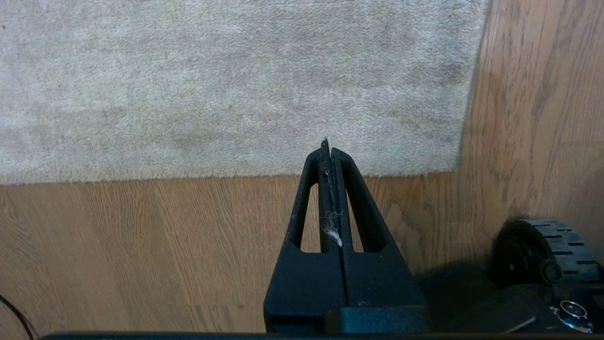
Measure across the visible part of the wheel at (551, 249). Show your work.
True size: about 13.7 cm
Endpoints: (493, 253), (588, 248)
Size in pixels = sqrt((588 - 493)^2 + (253 - 248)^2) = 95 px
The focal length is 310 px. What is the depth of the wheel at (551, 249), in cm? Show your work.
Depth = focal length * true size / size in pixels = 310 * 13.7 / 95 = 44.7 cm
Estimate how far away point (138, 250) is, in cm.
57.5
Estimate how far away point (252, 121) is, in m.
0.45
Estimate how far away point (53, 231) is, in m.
0.57
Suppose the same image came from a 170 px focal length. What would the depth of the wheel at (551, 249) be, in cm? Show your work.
Depth = focal length * true size / size in pixels = 170 * 13.7 / 95 = 24.5 cm
